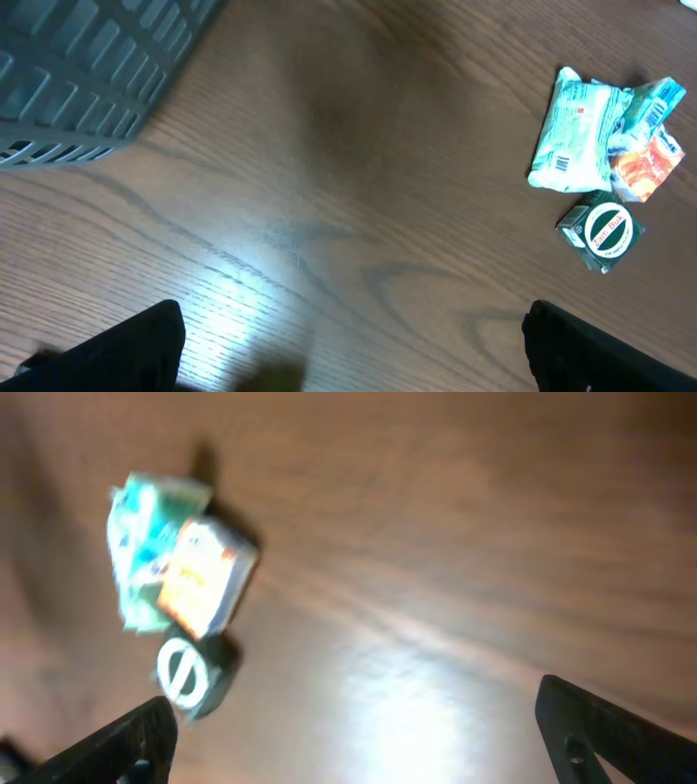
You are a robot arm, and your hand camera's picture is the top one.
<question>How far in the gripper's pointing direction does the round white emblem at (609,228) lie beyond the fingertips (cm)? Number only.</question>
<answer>23.4</answer>
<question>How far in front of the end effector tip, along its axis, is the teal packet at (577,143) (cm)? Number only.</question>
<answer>26.0</answer>
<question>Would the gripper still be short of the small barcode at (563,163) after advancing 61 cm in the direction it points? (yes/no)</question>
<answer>No.</answer>
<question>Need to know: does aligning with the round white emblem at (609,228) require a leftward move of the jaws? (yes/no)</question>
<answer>No.</answer>
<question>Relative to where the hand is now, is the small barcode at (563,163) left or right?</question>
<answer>right</answer>
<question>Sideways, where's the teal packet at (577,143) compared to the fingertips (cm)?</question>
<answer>right: 22.0</answer>
